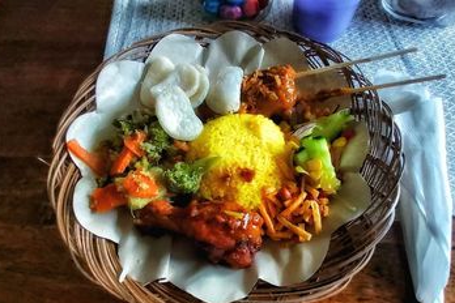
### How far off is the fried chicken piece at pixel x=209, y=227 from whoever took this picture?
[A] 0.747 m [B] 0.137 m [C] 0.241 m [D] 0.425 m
D

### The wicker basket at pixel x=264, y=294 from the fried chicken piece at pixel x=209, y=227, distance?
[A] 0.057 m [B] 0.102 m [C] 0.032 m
A

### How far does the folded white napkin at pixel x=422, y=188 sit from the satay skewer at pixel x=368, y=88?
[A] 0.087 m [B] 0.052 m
A

